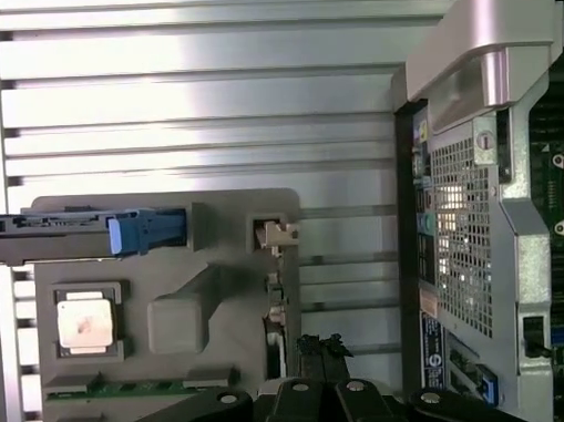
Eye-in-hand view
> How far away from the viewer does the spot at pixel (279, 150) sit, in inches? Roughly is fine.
14 in
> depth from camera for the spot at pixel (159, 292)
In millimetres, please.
362 mm
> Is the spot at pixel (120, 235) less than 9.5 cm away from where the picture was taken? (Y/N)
N
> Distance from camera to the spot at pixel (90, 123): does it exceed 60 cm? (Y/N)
N
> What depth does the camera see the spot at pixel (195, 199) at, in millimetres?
360 mm
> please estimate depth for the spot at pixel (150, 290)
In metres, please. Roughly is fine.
0.36 m
